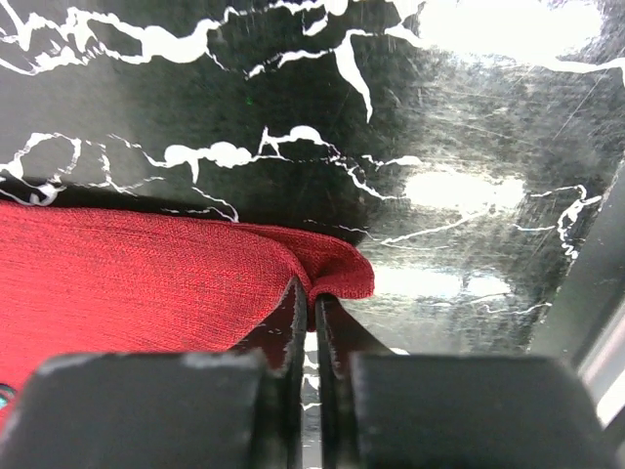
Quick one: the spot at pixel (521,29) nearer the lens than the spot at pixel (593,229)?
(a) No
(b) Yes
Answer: b
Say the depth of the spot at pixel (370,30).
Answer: 4 inches
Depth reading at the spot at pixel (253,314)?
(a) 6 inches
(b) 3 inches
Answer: a
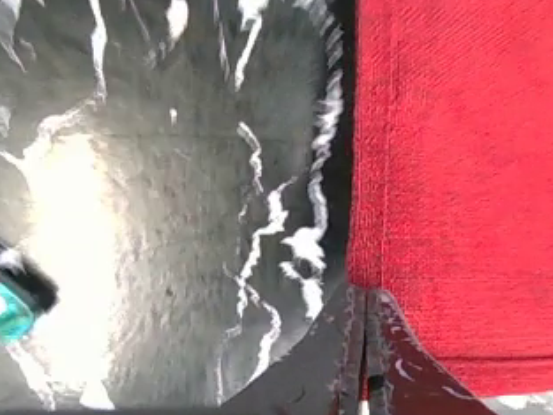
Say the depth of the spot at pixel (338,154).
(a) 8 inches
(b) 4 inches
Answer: a
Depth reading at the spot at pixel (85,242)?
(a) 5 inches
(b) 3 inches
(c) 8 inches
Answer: c
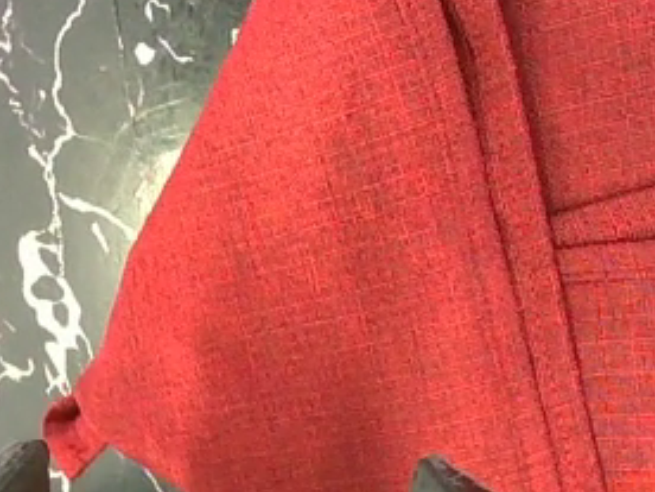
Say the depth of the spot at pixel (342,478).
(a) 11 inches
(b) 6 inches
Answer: a
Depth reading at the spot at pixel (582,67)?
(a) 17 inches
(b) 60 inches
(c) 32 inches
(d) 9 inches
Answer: d
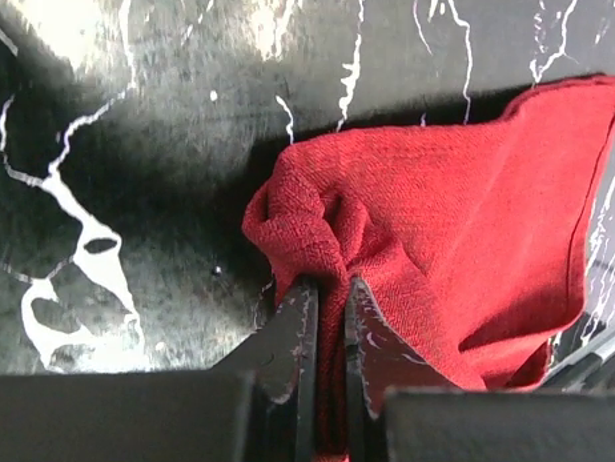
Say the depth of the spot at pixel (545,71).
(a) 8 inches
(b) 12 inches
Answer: a
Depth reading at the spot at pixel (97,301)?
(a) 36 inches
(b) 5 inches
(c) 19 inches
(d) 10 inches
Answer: b
